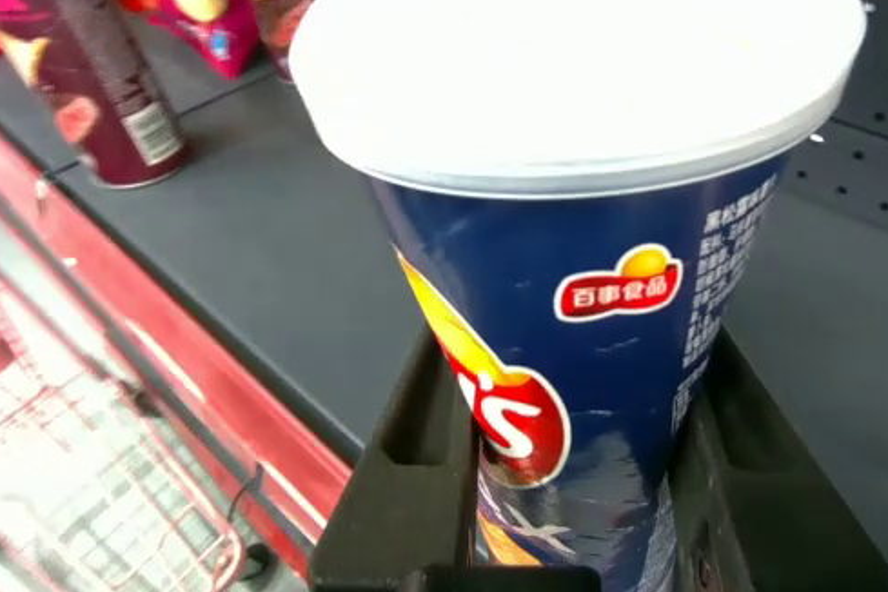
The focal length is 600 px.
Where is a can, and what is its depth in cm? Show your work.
Location: (59, 29)
Edges: (39, 94), (133, 42)
Apparent span = sqrt((133 - 39)**2 + (94 - 42)**2) = 107 px
Actual span ~ 6.0 cm
Depth = focal length * actual span / apparent span = 600 * 6.0 / 107 = 33.6 cm
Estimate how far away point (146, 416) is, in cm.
125.3
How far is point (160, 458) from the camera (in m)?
1.230
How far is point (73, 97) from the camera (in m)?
0.342
